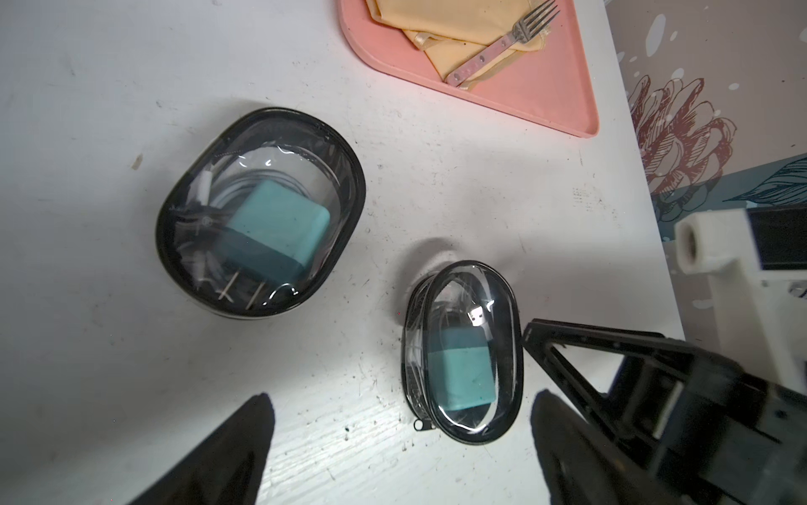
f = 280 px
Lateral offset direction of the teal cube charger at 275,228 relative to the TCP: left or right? For the teal cube charger at 275,228, it's left.
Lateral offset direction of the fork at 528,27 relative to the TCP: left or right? For the fork at 528,27, it's right.
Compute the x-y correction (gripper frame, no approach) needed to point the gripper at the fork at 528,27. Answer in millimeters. To center the fork at 528,27 on the tool axis, the gripper moves 151 millimeters to the right and 154 millimeters up.
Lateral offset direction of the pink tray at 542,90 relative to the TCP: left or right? For the pink tray at 542,90, it's right.
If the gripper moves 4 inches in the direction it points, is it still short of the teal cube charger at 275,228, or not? no
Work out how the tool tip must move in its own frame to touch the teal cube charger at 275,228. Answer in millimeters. It's 61 millimeters to the left, 34 millimeters up and 63 millimeters forward.
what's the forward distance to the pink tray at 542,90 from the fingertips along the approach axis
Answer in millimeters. Looks like 337 millimeters.
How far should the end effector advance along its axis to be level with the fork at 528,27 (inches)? Roughly 13.8 inches ahead of the tips.
